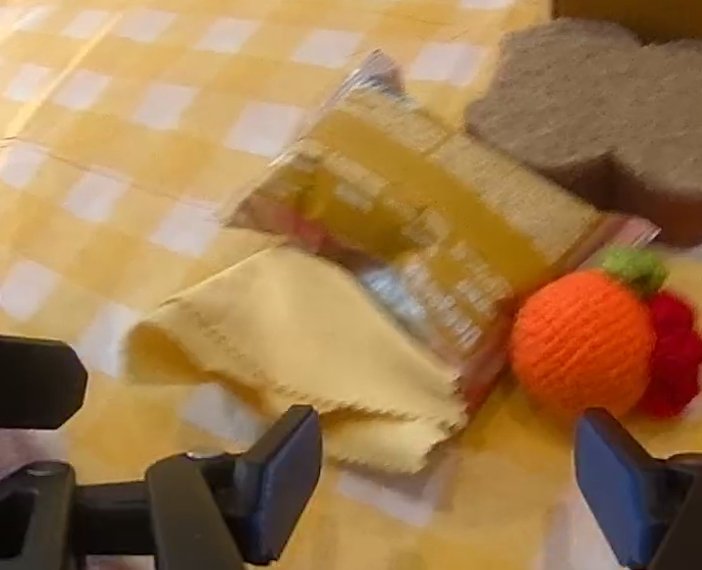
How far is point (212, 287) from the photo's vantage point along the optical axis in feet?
0.782

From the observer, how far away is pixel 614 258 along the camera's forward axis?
200 mm

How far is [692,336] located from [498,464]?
66 mm

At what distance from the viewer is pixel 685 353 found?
0.596 ft

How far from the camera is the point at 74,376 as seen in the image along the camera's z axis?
145mm

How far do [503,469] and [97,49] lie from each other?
332mm

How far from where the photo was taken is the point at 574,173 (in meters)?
0.224

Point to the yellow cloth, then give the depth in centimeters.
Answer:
(304, 353), 22.1 centimeters

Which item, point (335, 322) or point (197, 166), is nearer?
point (335, 322)

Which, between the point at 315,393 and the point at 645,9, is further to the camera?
the point at 645,9

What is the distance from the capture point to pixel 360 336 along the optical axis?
0.218 metres

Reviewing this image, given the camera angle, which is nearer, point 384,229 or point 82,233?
point 384,229

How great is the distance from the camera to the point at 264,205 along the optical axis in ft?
0.809

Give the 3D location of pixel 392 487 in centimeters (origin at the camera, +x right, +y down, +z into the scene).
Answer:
(1.1, 5.9, 20.9)

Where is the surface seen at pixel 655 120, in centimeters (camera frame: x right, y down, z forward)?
(9.8, -5.4, 22.1)

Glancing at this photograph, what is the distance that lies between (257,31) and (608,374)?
0.853ft

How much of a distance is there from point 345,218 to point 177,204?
0.102 m

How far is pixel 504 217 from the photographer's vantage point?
0.216 metres
